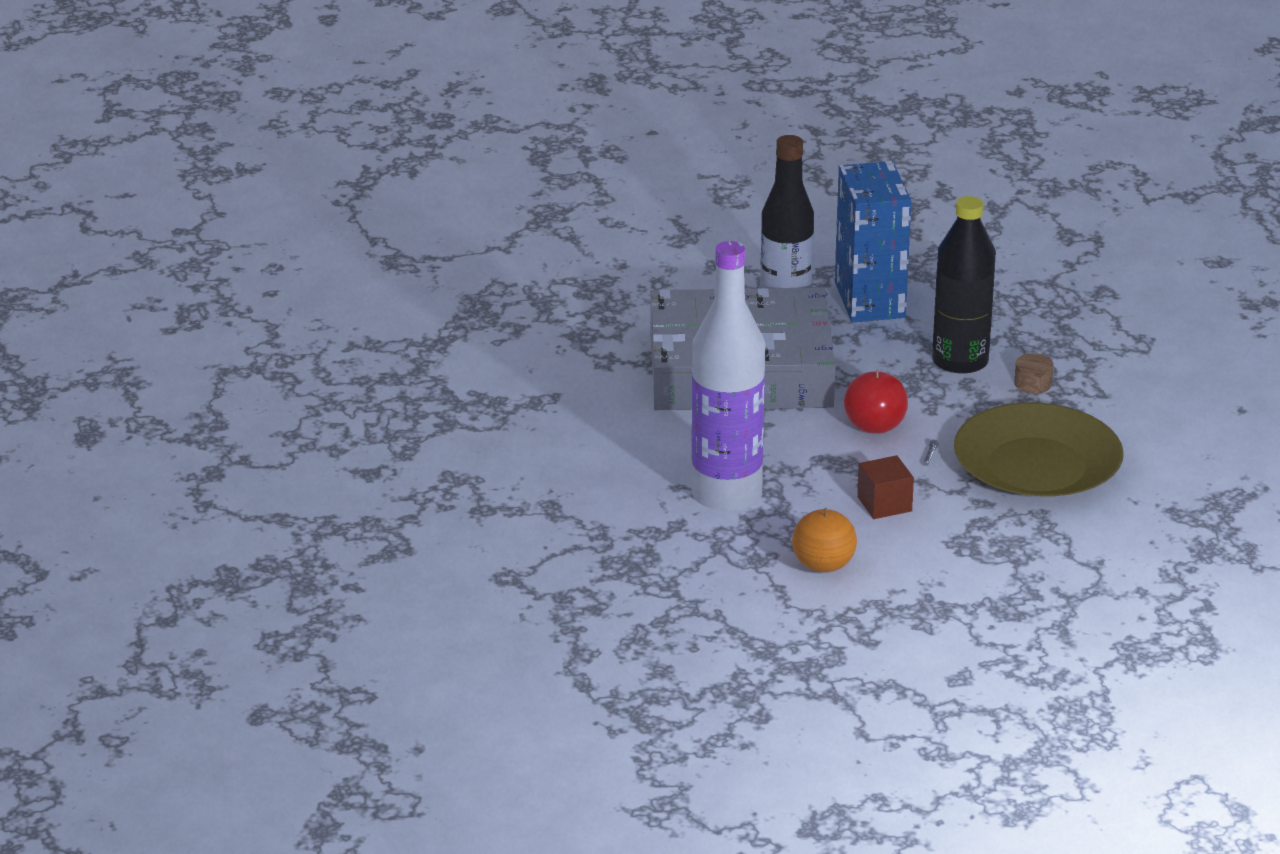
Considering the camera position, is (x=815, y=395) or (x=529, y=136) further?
(x=529, y=136)

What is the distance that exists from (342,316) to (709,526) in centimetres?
59.8

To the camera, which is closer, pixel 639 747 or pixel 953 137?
pixel 639 747

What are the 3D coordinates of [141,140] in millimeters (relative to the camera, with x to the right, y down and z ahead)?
(-635, -365, 4197)

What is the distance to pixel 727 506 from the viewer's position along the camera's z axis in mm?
3503

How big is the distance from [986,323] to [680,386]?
0.357 metres

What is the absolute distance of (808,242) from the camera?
3.760 metres

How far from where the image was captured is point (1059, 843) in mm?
3055

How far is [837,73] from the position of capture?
4346 millimetres

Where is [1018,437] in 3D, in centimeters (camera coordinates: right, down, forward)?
(41.5, 1.2, 361.3)

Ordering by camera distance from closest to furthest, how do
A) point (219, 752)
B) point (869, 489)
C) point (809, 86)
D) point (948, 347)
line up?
point (219, 752) → point (869, 489) → point (948, 347) → point (809, 86)

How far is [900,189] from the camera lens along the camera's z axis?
3.764 meters

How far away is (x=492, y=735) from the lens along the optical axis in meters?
3.190

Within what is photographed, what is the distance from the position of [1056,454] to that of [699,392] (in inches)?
16.63

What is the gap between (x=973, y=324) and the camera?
3697 mm

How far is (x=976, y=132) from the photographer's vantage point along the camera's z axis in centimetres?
420.9

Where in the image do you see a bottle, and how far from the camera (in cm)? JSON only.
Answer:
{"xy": [787, 222], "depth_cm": 373.4}

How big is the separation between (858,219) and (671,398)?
308 millimetres
